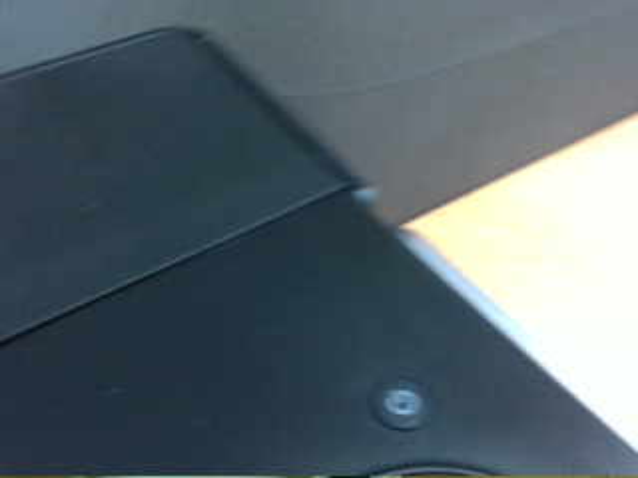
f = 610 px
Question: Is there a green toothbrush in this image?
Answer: No.

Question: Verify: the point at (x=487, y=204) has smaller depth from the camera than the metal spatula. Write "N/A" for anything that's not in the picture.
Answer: N/A

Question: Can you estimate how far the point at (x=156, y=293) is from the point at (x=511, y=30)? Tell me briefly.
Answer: Best guess: 400 mm.

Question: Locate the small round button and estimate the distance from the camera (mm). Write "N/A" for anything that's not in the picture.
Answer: (x=403, y=405), 125 mm

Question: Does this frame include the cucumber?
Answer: No.

